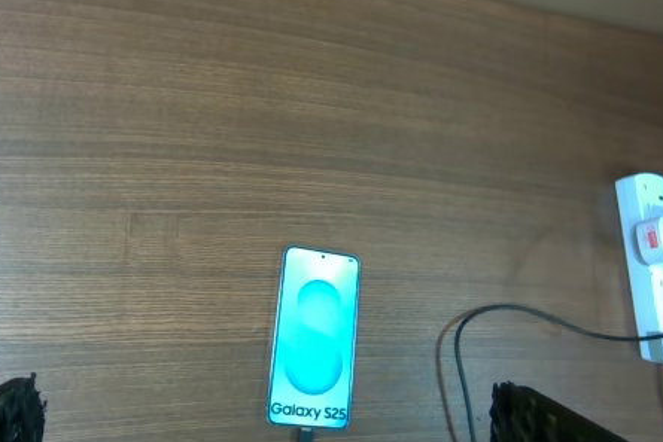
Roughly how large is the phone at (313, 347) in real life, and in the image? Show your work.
Physical size ≈ 14.4 cm
Endpoints: (308, 426), (320, 251)
Size in the image = sqrt((320 - 308)^2 + (426 - 251)^2) = 175 px
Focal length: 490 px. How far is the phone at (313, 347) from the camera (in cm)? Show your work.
Depth = focal length * physical size / size in the image = 490 * 14.4 / 175 = 40.3 cm
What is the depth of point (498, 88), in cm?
53.3
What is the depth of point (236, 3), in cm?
45.9
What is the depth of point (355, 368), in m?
0.416
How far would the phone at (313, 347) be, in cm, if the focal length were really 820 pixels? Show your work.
Depth = focal length * physical size / size in the image = 820 * 14.4 / 175 = 67.5 cm
